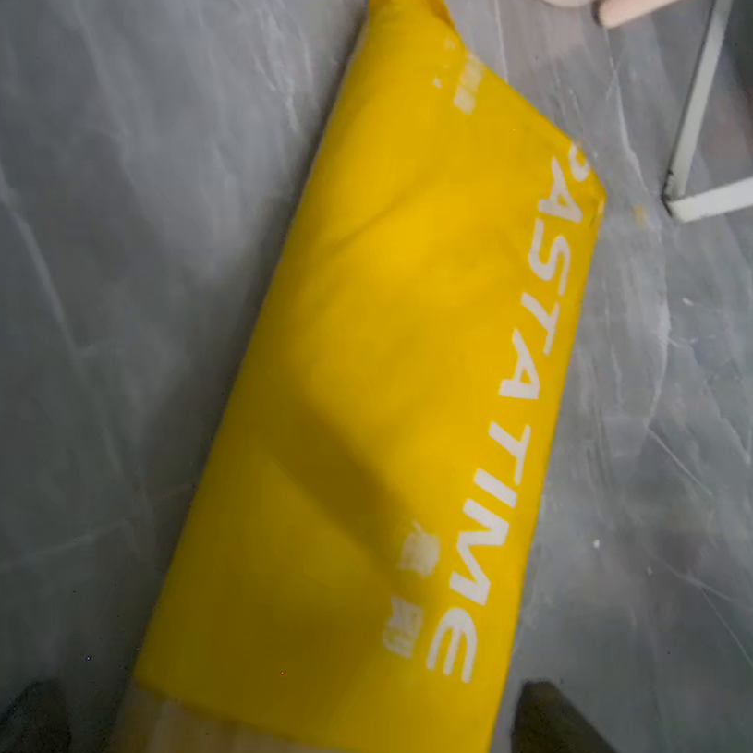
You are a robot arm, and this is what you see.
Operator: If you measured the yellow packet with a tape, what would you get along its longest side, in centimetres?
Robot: It's about 13.6 cm long.
